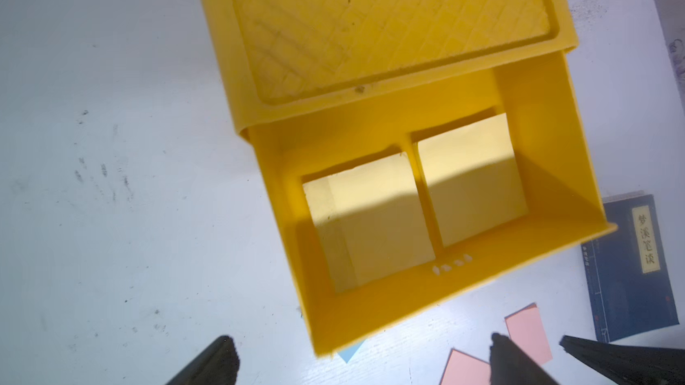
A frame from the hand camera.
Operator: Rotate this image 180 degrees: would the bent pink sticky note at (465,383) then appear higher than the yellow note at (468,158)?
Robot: Yes.
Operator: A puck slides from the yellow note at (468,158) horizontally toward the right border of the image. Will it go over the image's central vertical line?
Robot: No.
